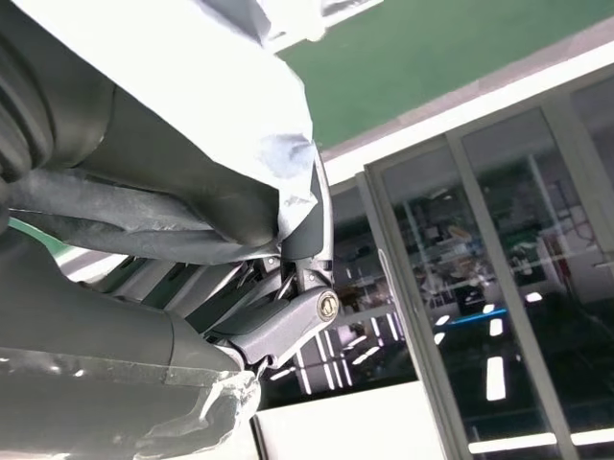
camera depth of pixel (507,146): 2.5 m
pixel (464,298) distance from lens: 2.5 m
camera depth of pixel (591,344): 2.3 m
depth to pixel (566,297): 2.4 m
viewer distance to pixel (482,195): 2.5 m
